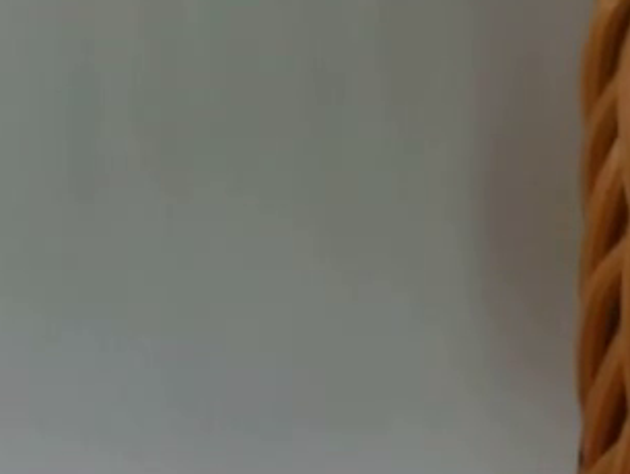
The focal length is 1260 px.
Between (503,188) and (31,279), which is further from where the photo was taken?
(503,188)

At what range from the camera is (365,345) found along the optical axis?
252 mm

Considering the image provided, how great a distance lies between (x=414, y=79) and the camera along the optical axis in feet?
0.80

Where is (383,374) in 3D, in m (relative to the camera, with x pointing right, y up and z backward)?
(0.014, -0.027, -0.255)

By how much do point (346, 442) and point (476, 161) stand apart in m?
0.06

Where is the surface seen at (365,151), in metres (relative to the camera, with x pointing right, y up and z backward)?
(0.010, 0.016, -0.243)

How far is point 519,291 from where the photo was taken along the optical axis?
0.26 metres

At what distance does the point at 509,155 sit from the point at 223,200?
0.06 meters

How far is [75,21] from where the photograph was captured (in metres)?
0.21

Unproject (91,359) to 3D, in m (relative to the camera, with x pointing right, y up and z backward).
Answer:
(-0.041, -0.023, -0.230)

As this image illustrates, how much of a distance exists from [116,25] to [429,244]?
3.02 inches

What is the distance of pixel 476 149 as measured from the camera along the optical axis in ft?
0.83

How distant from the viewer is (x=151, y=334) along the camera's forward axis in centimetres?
23.3

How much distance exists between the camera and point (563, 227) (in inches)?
10.38

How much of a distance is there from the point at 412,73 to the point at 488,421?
7.5cm

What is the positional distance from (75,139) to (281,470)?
0.08m

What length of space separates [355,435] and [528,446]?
40mm

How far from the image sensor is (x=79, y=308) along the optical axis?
0.743 feet

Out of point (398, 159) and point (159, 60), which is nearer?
point (159, 60)

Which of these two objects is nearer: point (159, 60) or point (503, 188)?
point (159, 60)

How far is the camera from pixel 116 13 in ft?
0.71
